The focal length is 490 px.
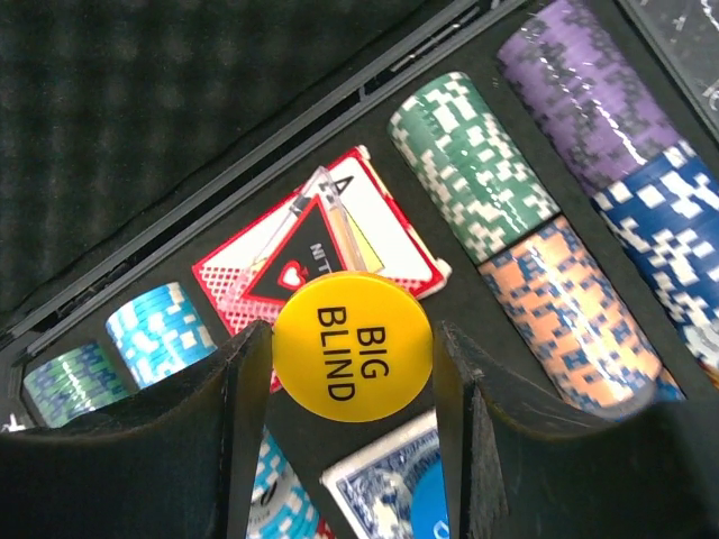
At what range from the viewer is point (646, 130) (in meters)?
0.168

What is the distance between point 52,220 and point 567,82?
0.228 metres

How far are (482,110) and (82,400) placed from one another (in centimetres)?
21.0

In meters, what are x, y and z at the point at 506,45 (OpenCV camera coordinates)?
(0.056, -0.085, 0.183)

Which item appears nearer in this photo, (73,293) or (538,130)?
(538,130)

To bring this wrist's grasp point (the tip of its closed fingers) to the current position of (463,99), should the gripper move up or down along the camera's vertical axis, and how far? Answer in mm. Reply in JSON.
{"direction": "up", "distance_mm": 83}

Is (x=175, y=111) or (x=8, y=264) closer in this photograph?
(x=175, y=111)

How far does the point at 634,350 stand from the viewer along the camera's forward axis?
172 mm

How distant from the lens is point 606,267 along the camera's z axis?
0.184 meters

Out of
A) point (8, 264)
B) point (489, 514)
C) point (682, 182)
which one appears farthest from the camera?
point (8, 264)

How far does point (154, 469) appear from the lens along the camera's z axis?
63 millimetres

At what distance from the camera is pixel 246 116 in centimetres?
21.6

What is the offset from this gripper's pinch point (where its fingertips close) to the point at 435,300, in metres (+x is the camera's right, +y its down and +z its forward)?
(0.033, -0.006, 0.050)

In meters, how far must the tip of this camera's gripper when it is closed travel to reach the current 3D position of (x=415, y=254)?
0.055

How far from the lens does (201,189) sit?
0.698 feet

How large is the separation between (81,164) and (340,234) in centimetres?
12.2

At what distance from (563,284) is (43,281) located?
0.237m

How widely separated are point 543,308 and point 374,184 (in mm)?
80

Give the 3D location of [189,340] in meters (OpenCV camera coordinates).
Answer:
(-0.073, 0.031, 0.212)

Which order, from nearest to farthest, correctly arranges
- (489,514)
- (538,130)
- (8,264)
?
(489,514) → (538,130) → (8,264)

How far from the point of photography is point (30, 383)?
0.222 metres

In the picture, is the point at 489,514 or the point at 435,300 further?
the point at 435,300

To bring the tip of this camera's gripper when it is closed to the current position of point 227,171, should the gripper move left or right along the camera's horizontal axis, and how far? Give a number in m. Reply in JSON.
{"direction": "left", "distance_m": 0.054}

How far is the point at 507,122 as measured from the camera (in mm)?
192

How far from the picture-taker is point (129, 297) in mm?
228

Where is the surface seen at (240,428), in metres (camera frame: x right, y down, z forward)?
(-0.024, 0.033, 0.101)

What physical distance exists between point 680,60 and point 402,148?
149mm
